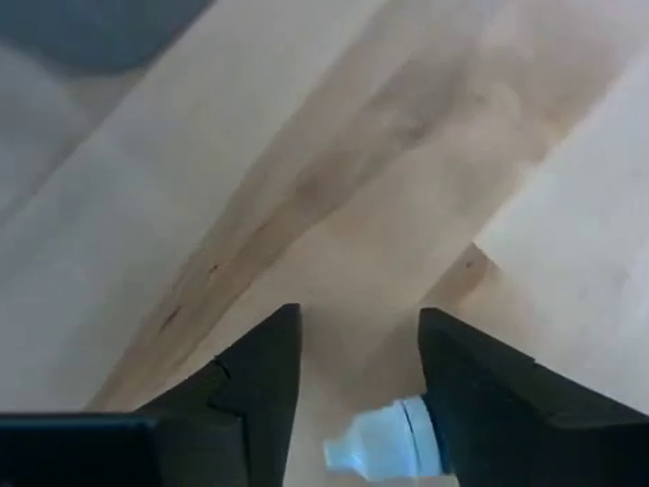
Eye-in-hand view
Q: Range to the small white-capped vial @ (386, 440)? I need it in centimetres. No need to be exact. Number only.
A: 10
Q: Point (634, 188) is less than 5 centimeters from camera, true? (Y/N)
A: N
Q: What's the distance to point (314, 348) from the camera position? I need it in centimetres. No need to be exact. Number only.
A: 11
Q: Please tell me the depth of point (464, 334) as seen from the camera. I need it in centimetres. No need to be exact. Number only.
A: 9
Q: How far off is the small white-capped vial @ (386, 440) from point (640, 168)? I need it in centimetres. No need to be exact. Number only.
A: 9
Q: Estimate the true distance between point (634, 188) and point (464, 334). I need it in centimetres. No need to be exact. Number only.
A: 7
Q: Report the depth value at point (640, 168). I need it in centimetres. No need to be exact. Number only.
A: 11
Q: Please tell me the depth of point (426, 200) as seen from the camera. I need it in centimetres. No need to be exact. Number only.
A: 11
